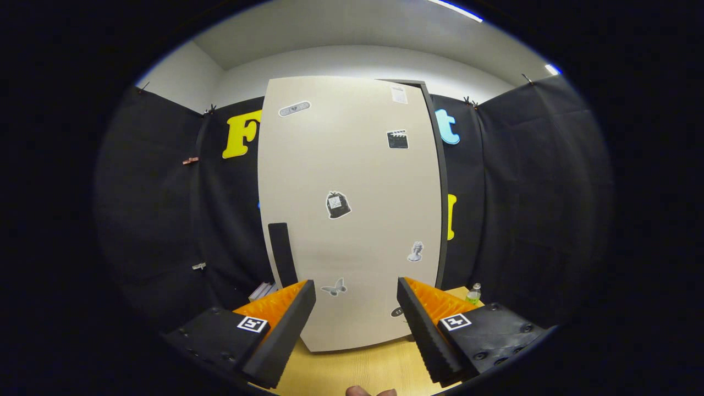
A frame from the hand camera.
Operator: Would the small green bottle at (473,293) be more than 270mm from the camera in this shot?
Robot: Yep
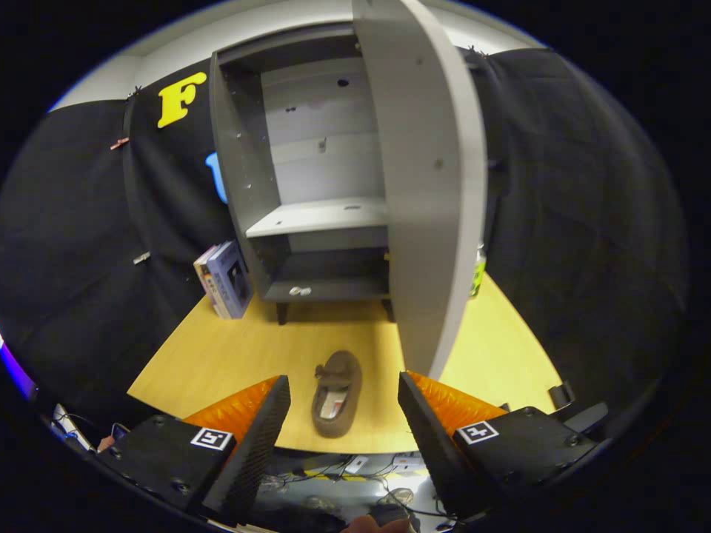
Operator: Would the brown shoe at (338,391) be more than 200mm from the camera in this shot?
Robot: Yep
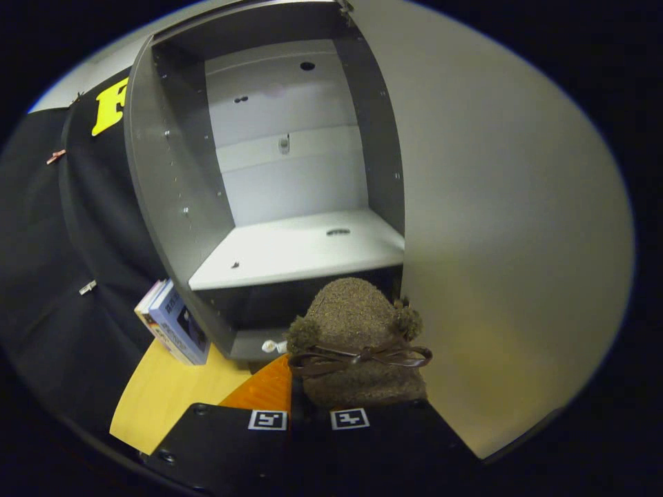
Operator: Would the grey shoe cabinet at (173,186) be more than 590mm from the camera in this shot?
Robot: Nope
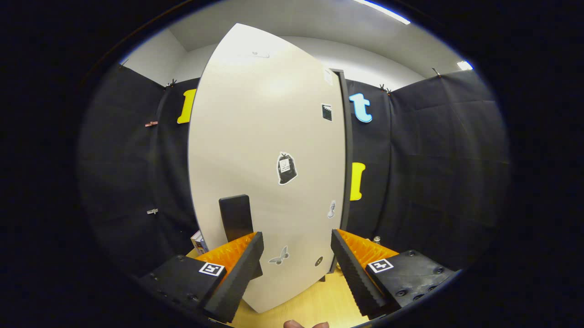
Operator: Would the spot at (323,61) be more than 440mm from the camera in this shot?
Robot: Yep
